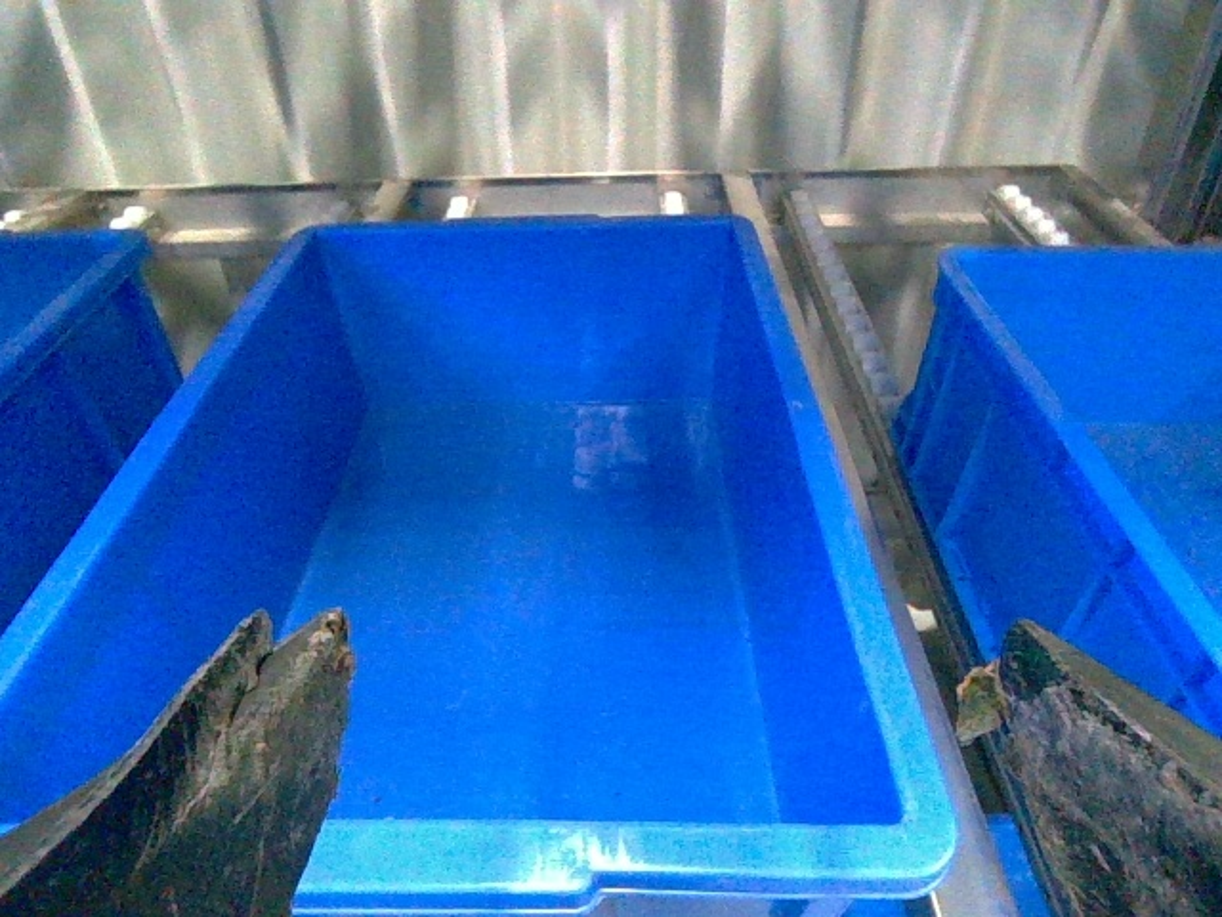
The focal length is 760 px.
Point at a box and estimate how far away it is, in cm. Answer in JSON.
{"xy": [611, 849], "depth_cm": 22.7}
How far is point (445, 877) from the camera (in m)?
0.22
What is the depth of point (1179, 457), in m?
0.65
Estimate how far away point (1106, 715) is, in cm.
7.8
